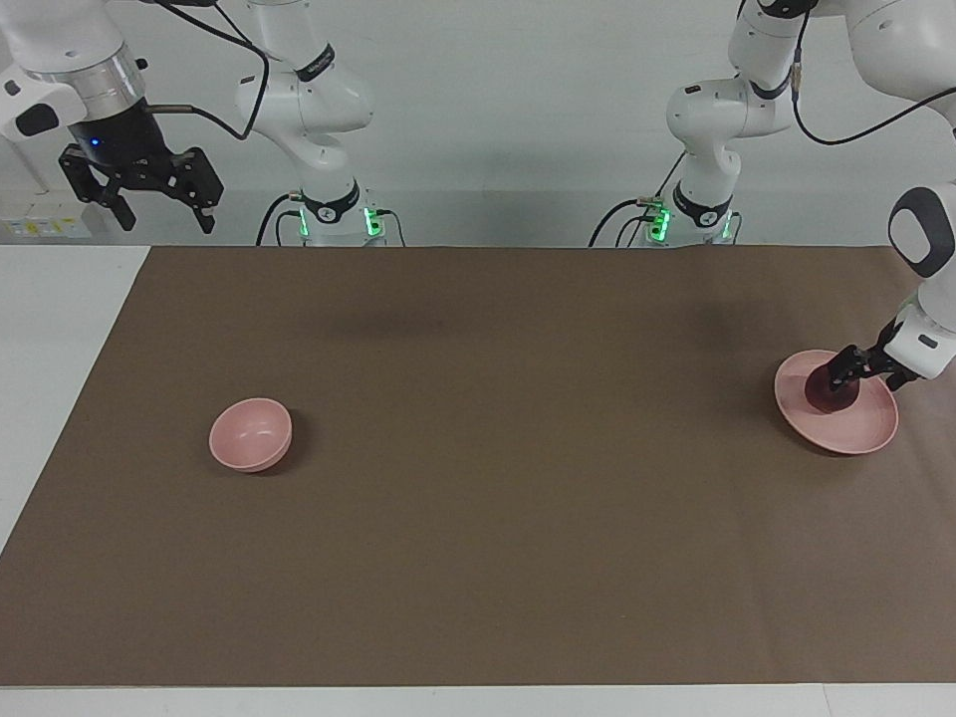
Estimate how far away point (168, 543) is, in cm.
87.8
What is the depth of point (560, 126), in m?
1.75
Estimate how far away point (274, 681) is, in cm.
77.6
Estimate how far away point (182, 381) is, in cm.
104.4
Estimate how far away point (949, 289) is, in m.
0.70
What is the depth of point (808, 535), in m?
0.90
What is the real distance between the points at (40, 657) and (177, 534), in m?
0.21
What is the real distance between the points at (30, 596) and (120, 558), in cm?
11.6
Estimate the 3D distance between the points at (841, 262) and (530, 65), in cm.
91.6
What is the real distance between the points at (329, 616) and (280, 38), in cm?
90.8
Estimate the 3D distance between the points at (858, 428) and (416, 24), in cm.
132.6
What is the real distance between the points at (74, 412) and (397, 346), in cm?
53.3
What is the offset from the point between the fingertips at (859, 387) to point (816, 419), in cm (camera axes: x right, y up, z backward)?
-2.6, -5.6, -7.9
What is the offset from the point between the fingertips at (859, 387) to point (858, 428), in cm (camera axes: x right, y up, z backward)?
3.9, -7.0, -7.0
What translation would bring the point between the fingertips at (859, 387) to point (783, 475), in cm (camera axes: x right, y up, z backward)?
-10.6, -13.7, -2.2
